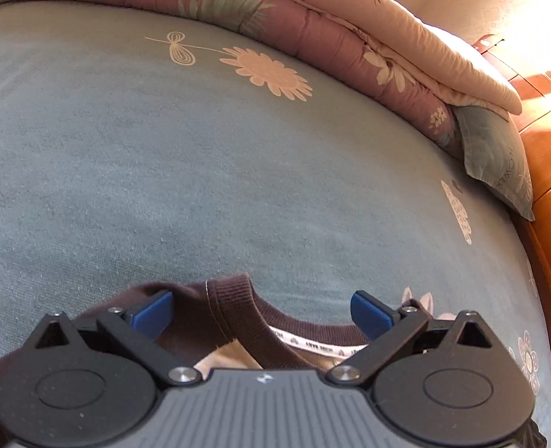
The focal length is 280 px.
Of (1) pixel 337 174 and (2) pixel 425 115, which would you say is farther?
(2) pixel 425 115

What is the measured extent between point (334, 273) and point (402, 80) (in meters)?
0.518

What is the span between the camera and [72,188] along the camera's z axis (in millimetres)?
147

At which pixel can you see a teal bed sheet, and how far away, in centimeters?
(192, 162), 20.7 centimeters

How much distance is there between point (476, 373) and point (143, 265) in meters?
0.163

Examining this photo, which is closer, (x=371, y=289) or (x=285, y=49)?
(x=371, y=289)

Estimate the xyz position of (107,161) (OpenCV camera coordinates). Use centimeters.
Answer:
(-12.1, -4.6, 17.1)

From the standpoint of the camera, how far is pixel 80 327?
2.88 inches

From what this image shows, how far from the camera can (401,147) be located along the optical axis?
439 mm

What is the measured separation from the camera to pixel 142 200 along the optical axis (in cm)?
16.9

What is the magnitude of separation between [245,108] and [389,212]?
198 millimetres

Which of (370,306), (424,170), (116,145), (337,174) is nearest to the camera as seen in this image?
(370,306)

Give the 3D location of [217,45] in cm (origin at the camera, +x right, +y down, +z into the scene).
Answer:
(-8.6, -27.3, 35.4)

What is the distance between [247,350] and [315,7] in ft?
1.864

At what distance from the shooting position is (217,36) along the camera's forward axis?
38.2 centimetres

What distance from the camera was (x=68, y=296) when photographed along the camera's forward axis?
0.378 feet

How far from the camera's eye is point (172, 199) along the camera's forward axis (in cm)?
18.0

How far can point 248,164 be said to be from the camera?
9.24 inches
